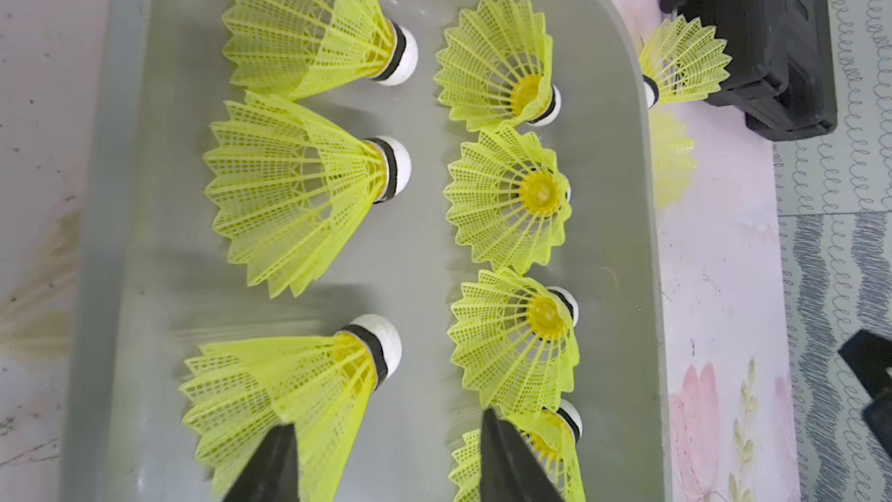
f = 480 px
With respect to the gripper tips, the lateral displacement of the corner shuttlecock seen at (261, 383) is 4.3 cm left.
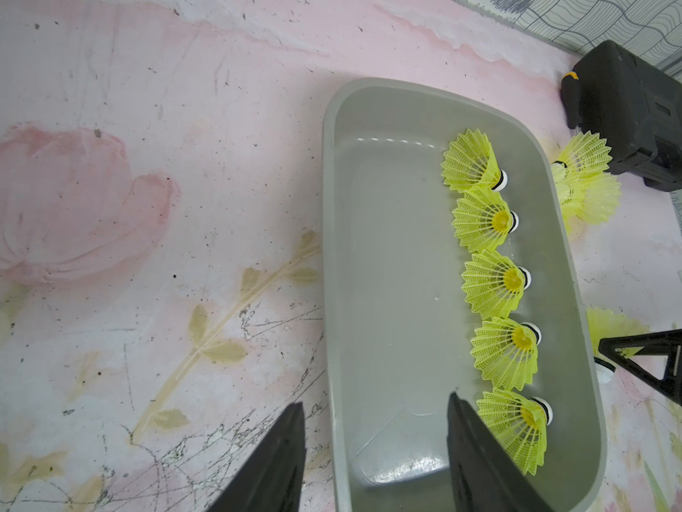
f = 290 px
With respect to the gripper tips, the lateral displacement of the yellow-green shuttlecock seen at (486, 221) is 11.8 cm right.
